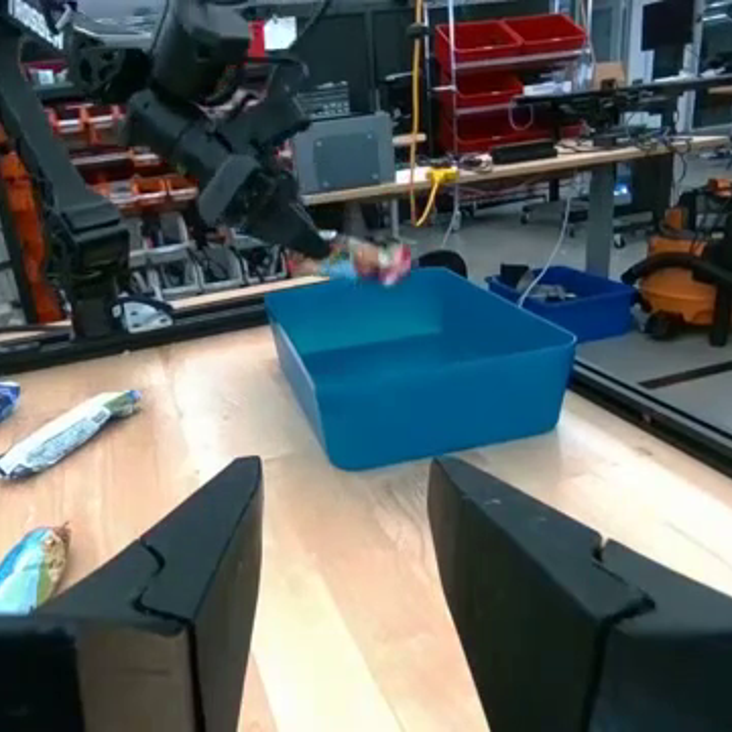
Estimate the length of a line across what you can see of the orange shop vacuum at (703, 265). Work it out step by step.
Physical size: about 56.5 cm
Endpoints: (683, 194), (726, 340)
Apparent size = sqrt((726 - 683)^2 + (340 - 194)^2) = 152 px
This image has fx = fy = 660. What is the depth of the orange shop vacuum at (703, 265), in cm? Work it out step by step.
Distance from the camera = focal length * physical size / apparent size = 660 * 56.5 / 152 = 245.3 cm
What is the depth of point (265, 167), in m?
0.545
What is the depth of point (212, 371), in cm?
67.0
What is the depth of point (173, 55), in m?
0.511
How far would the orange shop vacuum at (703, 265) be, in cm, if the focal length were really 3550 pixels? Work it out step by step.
Distance from the camera = focal length * physical size / apparent size = 3550 * 56.5 / 152 = 1319.6 cm
